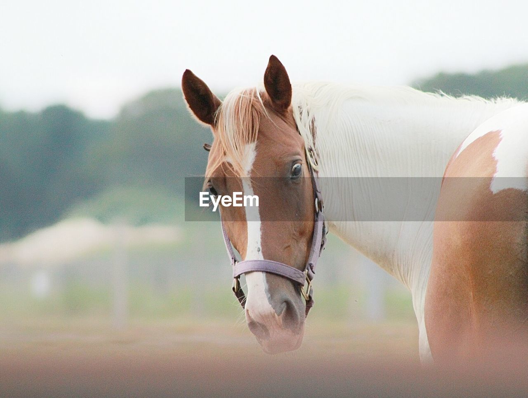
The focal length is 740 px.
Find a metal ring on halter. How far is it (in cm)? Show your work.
Position in the image: (307, 287)
Edge pixels: (306, 301), (307, 268)
Size in the image = √((307 − 306)² + (301 − 268)²) = 33 px
True size ≈ 6.0 cm
Distance = focal length × true size ÷ size in the image = 740 × 6.0 ÷ 33 = 134.5 cm
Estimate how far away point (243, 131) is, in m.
1.352
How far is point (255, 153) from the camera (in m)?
1.333
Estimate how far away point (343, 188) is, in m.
1.486
